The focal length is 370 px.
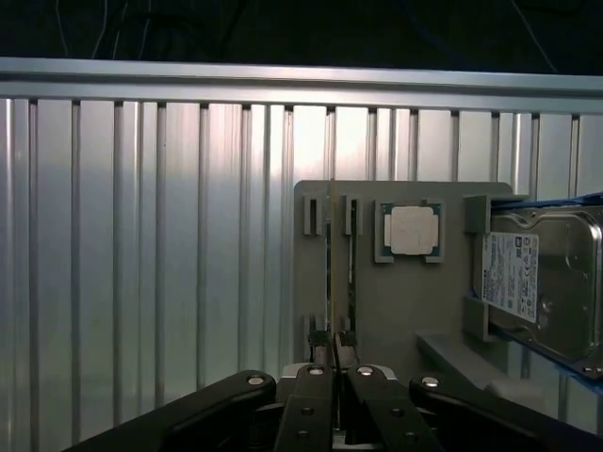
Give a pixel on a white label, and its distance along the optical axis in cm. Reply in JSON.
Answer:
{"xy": [512, 274], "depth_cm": 28.2}

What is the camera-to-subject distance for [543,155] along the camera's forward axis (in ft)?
1.175

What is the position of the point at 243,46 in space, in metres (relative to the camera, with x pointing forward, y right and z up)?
(1.149, -0.177, 0.574)

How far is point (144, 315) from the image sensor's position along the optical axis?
0.351m

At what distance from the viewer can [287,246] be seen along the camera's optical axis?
1.160ft

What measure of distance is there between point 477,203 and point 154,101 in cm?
31.1

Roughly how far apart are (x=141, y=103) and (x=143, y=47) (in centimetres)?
99.8

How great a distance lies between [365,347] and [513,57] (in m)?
1.268

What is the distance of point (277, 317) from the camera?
354mm

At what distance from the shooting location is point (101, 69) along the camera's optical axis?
343 millimetres

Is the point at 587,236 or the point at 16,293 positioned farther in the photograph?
the point at 16,293

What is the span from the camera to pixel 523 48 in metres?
1.207

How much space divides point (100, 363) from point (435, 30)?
4.286ft

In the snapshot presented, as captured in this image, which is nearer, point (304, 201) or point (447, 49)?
point (304, 201)

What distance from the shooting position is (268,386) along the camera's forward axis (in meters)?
0.099

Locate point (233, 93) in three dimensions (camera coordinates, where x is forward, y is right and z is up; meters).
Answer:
(0.349, -0.063, 0.129)

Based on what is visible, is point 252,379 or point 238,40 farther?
point 238,40

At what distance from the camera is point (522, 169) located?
0.357 meters
